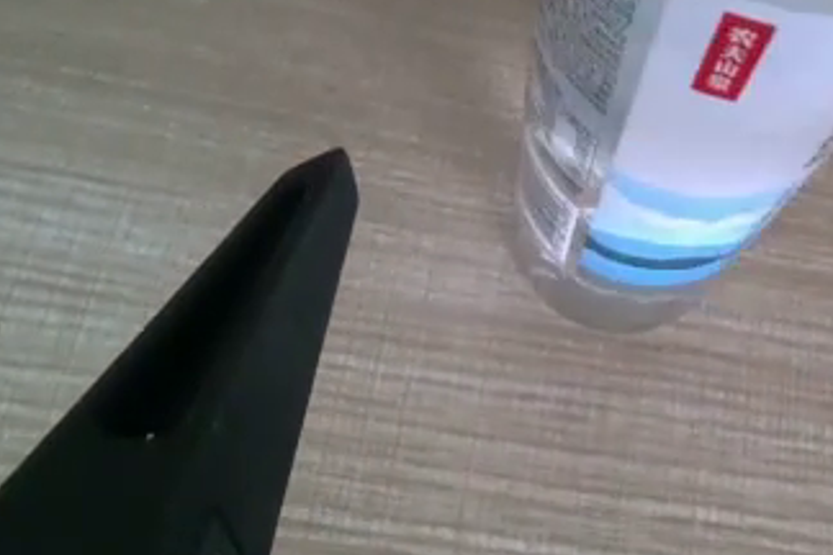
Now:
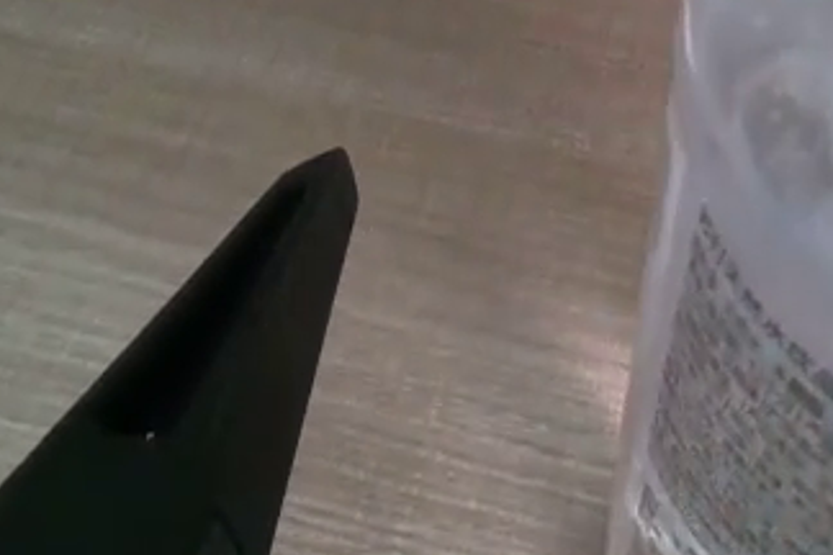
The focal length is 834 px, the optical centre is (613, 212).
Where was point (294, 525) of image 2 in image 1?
[275, 160]
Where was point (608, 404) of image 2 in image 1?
[517, 74]
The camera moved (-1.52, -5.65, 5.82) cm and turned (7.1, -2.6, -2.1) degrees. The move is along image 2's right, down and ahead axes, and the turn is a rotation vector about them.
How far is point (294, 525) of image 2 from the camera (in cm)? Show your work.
In image 1: (275, 160)
Lens distortion: small
Without the rotation = (275, 160) rotated by (-7.1, 2.6, 2.1) degrees = (319, 252)
Shift in y = 252 - 525 = -273 px
Pixels from centre = 252 - 212 = 40 px
Depth = (focal length * move down - pixels from centre * move ahead) / shift = (834 * (-5.65) - 40 * 5.82) / (-273) = (-4712.1 - 232.8) / (-273) = -4944.9 / (-273) = 18.1 cm
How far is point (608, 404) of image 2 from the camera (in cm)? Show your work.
In image 1: (517, 74)
Lens distortion: small
Without the rotation = (517, 74) rotated by (-7.1, 2.6, 2.1) degrees = (559, 176)
Shift in y = 176 - 404 = -228 px
Pixels from centre = 176 - 212 = -36 px
Depth = (focal length * move down - pixels from centre * move ahead) / shift = (834 * (-5.65) - (-36) * 5.82) / (-228) = (-4712.1 - (-209.52)) / (-228) = -4502.58 / (-228) = 19.7 cm
